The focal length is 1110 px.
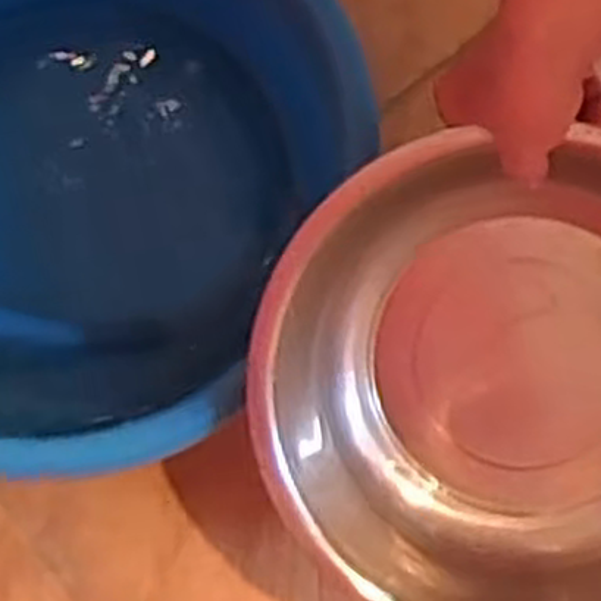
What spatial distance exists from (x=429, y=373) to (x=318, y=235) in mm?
133

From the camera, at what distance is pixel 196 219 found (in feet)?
2.776

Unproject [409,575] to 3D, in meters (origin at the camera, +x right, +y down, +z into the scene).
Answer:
(0.059, 0.149, 0.618)

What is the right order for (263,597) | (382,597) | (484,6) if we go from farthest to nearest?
(484,6) > (263,597) > (382,597)

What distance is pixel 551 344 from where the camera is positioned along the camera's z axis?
2.129 feet

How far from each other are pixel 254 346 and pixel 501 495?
17.8cm

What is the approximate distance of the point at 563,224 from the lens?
63.5 centimetres

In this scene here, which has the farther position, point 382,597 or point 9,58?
point 9,58

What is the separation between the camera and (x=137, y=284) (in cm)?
83.4

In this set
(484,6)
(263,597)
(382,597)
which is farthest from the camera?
(484,6)

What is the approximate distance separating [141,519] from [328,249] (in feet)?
1.023

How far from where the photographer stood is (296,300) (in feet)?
1.918

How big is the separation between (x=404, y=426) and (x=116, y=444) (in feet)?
0.556

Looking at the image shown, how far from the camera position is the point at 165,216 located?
0.845 meters

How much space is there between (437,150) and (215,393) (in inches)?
7.28

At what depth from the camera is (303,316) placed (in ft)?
1.925

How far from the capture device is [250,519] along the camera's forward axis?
2.608 feet

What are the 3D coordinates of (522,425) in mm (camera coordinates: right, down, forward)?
(130, 72, 657)

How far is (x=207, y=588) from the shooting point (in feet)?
2.587

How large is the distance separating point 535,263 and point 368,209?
0.400 feet

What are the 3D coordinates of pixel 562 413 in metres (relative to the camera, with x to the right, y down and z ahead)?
(0.152, 0.065, 0.652)

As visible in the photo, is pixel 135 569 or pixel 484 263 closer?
pixel 484 263
